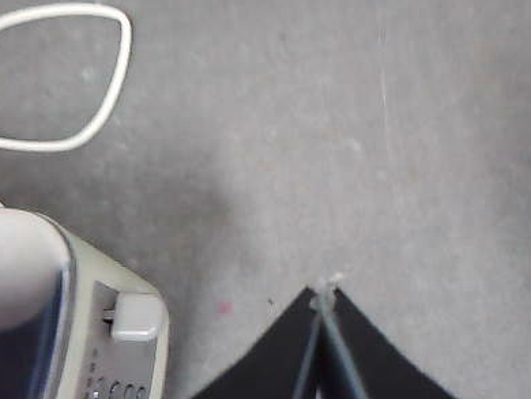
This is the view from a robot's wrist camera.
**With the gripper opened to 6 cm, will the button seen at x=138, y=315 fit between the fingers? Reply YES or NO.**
YES

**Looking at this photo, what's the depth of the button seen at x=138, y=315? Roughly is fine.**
around 35 cm

